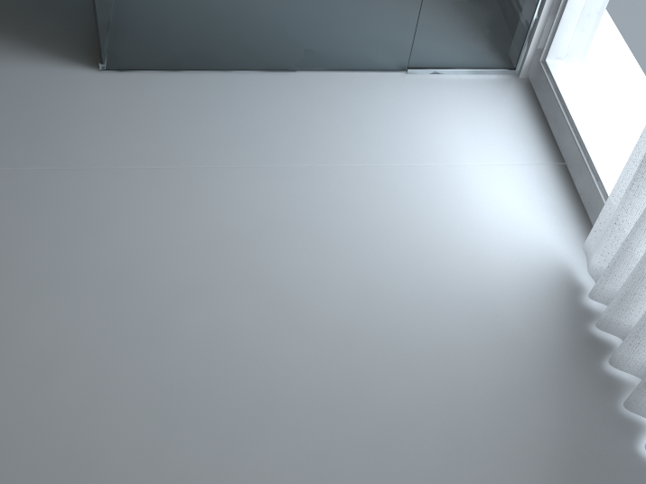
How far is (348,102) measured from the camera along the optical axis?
2.13 m

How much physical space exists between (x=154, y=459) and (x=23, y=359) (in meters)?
0.33

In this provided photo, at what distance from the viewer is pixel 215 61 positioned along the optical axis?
2.13 metres

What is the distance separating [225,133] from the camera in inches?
79.4

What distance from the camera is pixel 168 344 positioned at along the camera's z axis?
164cm

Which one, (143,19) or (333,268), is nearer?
(333,268)

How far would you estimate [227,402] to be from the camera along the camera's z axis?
157 cm

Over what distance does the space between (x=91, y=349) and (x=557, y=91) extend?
1327mm

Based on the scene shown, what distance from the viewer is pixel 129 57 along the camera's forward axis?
6.85ft

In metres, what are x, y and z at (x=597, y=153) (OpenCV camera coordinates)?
(0.67, -0.22, 1.94)

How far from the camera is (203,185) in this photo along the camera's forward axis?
190 cm

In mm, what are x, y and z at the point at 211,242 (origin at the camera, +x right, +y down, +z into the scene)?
(-249, 0, 1802)

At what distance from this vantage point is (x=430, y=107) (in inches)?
84.7

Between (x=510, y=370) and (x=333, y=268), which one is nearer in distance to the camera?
(x=510, y=370)

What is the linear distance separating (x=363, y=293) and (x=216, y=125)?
0.61 m

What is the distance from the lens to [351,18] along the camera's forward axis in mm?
2062

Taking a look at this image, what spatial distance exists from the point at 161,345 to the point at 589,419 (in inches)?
33.9

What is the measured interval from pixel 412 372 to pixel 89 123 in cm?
101

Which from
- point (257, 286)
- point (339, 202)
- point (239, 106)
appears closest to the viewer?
point (257, 286)

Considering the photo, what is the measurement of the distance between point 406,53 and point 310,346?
3.06 ft

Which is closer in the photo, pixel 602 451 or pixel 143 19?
pixel 602 451

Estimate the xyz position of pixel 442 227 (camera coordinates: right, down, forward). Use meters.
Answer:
(0.28, -0.04, 1.89)

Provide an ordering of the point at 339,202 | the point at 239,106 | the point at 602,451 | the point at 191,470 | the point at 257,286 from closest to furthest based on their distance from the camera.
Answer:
the point at 191,470, the point at 602,451, the point at 257,286, the point at 339,202, the point at 239,106
